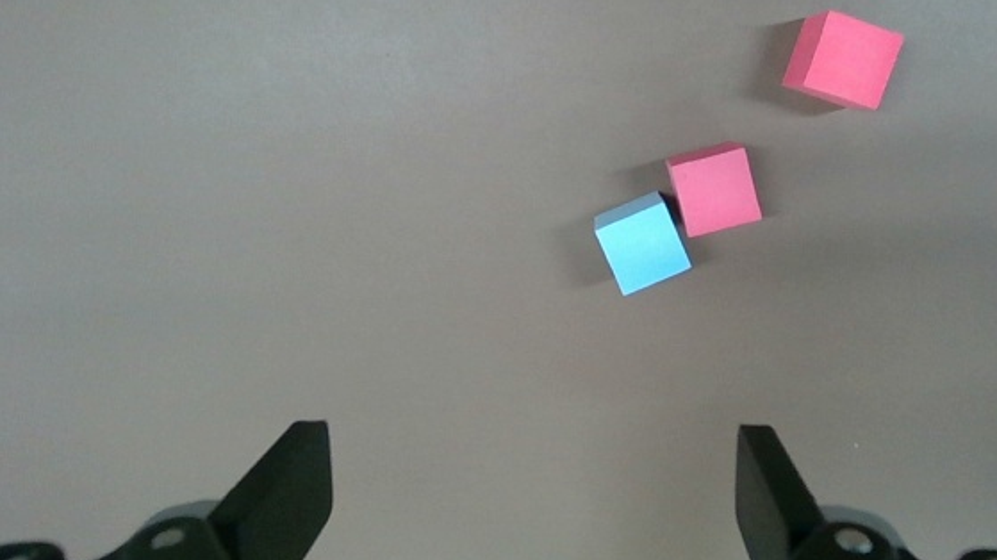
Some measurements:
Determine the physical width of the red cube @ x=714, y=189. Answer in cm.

Roughly 6.2 centimetres.

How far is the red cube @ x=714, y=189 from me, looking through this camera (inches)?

Approximately 21.6 inches.

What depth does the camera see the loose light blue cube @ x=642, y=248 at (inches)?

The camera is 21.9 inches from the loose light blue cube @ x=642, y=248.

